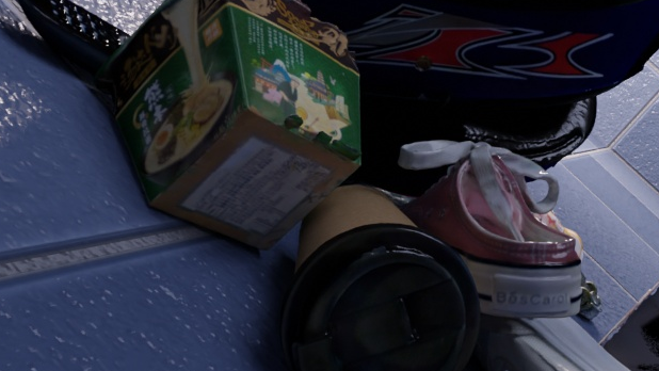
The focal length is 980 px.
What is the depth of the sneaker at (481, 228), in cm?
59.8
